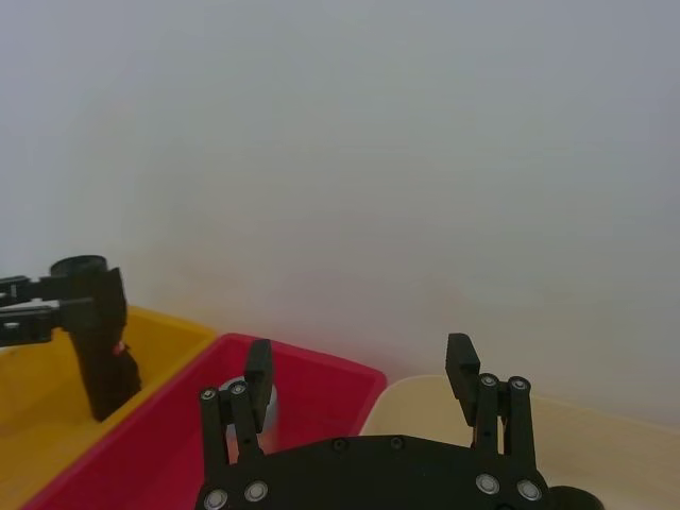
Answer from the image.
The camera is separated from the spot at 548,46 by 11.0 inches.
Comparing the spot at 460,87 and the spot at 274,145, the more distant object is the spot at 274,145.
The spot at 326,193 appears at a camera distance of 15.5 inches.
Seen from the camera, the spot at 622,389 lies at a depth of 13.7 inches.
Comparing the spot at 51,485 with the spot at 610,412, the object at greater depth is the spot at 610,412.
